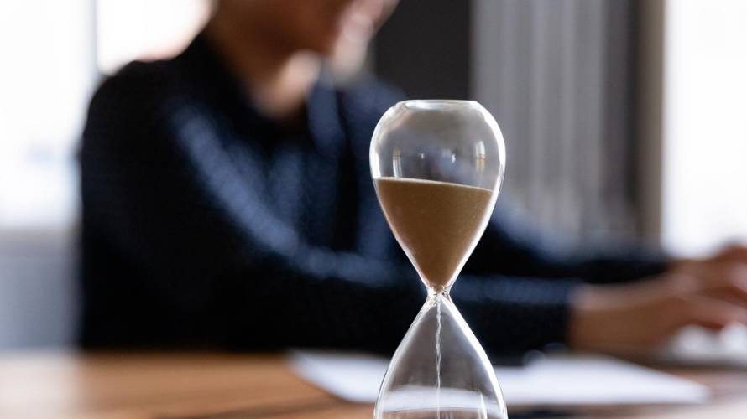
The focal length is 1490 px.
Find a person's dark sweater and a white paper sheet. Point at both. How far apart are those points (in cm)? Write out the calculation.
Person's dark sweater: at (279, 225), depth ≈ 129.6 cm
White paper sheet: at (516, 381), depth ≈ 94.3 cm
Gap in the image plane ≈ 21.6 cm
Depth gap = 129.6 - 94.3 = 35.3 cm
Straight-line distance = sqrt(gap in the image plane^2 + depth gap^2) = sqrt(21.6^2 + 35.3^2) = 41.4 cm
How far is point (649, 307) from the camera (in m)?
1.09
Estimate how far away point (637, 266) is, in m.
1.38
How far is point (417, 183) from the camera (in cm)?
69.2
